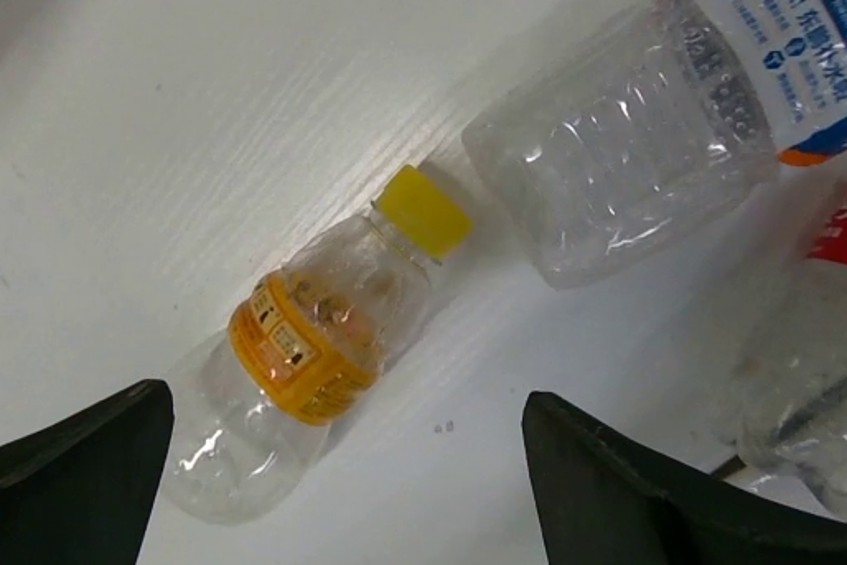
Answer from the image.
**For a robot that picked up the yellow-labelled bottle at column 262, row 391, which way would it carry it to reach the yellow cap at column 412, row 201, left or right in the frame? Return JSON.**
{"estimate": "right"}

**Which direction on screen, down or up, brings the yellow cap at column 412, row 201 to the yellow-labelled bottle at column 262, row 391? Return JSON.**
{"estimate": "down"}

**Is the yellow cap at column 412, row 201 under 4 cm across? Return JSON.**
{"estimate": true}

